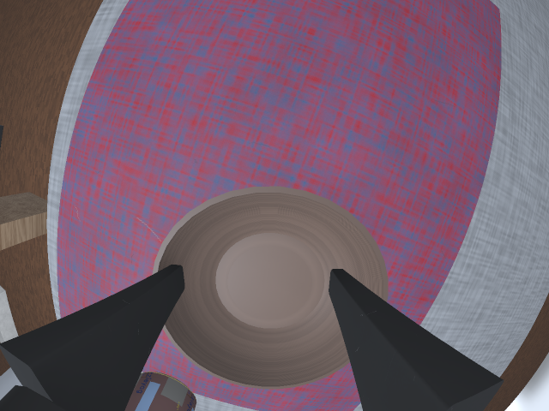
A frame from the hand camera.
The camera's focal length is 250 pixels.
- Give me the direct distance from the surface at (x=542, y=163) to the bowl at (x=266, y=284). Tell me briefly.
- Around 31.4cm.
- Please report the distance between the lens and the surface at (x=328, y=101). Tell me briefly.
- 14.5cm.
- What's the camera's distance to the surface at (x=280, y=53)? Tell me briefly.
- It's about 14.0cm away.
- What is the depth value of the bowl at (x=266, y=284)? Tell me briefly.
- It's about 16.0cm away.
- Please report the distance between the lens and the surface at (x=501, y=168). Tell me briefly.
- Around 15.2cm.
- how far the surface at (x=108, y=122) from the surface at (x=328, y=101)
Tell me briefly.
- About 15.6cm.
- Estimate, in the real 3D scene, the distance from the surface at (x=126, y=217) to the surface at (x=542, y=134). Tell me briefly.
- ~41.1cm
